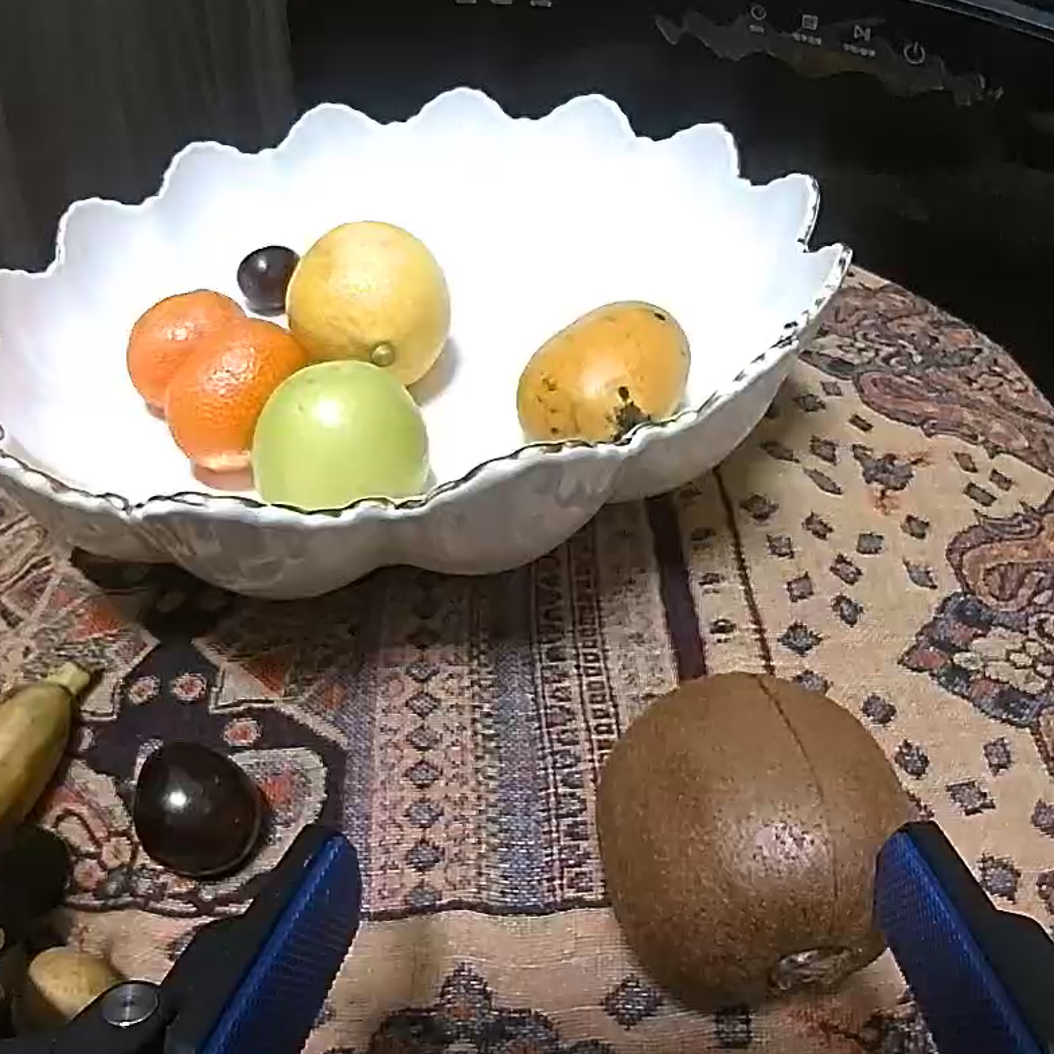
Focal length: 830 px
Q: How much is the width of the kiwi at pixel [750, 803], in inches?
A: Just about 2.1 in.
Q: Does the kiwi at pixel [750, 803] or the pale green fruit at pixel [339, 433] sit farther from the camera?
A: The pale green fruit, by depth.
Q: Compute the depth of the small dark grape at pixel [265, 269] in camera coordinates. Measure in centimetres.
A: It's 29.0 cm away.
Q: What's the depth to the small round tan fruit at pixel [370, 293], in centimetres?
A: Maybe 22.8 cm.
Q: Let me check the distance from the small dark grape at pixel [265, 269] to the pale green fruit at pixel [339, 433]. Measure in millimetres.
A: I get 152 mm.
